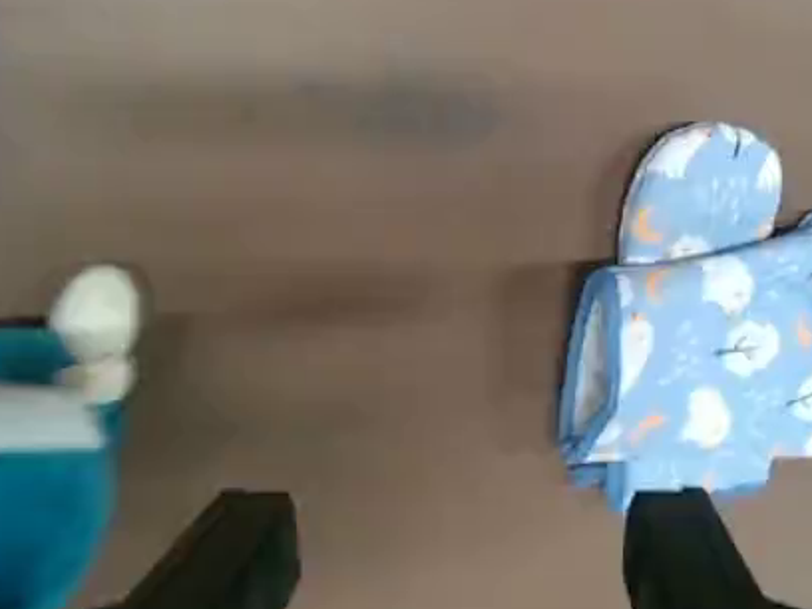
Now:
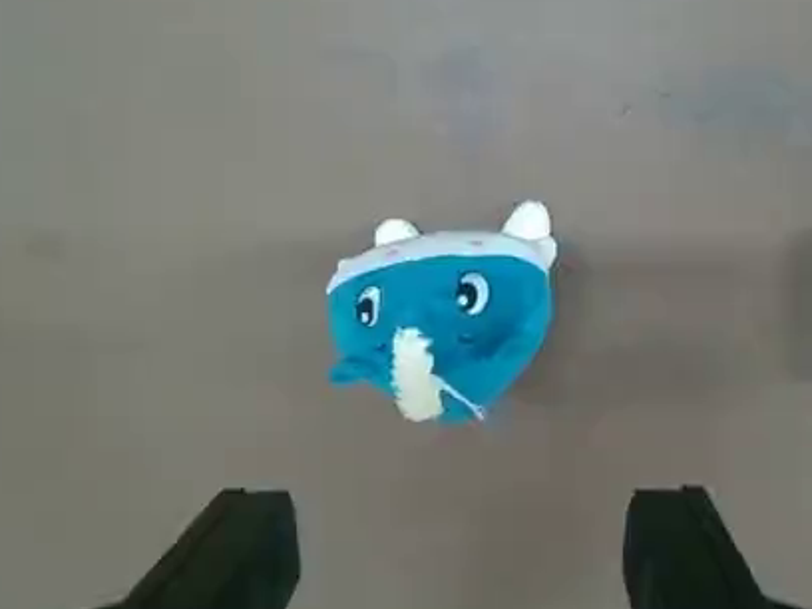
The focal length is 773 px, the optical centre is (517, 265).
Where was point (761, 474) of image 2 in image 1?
[469, 566]
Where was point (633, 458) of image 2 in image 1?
[303, 581]
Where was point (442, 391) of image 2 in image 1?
out of view
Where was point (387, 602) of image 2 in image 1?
out of view
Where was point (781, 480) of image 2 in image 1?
[494, 568]
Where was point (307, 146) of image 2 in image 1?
out of view
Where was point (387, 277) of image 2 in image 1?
out of view
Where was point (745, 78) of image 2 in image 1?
[425, 69]
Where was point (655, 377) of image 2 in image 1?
[324, 478]
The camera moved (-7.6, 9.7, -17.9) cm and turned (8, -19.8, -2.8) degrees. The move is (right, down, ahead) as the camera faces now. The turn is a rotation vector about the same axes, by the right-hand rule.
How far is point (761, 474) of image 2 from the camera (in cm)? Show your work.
In image 1: (469, 566)
Lens distortion: small
With the camera's turn undone = (469, 566) rotated by (-8, 19.8, 2.8) degrees = (729, 717)
Parallax in y = 717 - 474 = 243 px
Pixels from centre = 717 - 265 = 452 px
Depth = (focal length × move down - pixels from centre × move ahead) / parallax = (773 × 9.7 - 452 × (-17.9)) / 243 = (7498.1 - (-8090.8)) / 243 = 15588.9 / 243 = 64.2 cm
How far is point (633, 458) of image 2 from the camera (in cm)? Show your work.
In image 1: (303, 581)
Lens distortion: small
With the camera's turn undone = (303, 581) rotated by (-8, 19.8, 2.8) degrees = (552, 696)
Parallax in y = 696 - 458 = 238 px
Pixels from centre = 696 - 265 = 431 px
Depth = (focal length × move down - pixels from centre × move ahead) / parallax = (773 × 9.7 - 431 × (-17.9)) / 238 = (7498.1 - (-7714.9)) / 238 = 15213 / 238 = 63.9 cm
